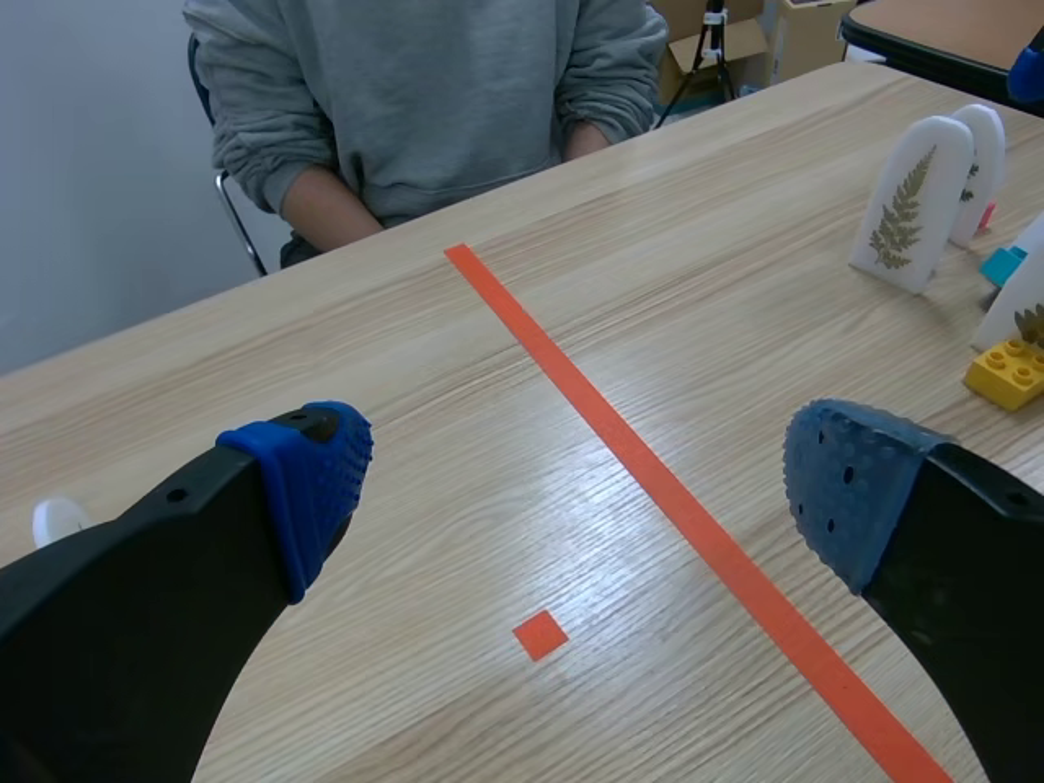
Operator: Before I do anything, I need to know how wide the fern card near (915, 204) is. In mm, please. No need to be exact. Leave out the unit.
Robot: 52
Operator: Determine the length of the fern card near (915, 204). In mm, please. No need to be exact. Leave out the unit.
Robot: 111
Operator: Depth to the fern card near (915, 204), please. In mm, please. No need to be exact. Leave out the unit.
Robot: 418
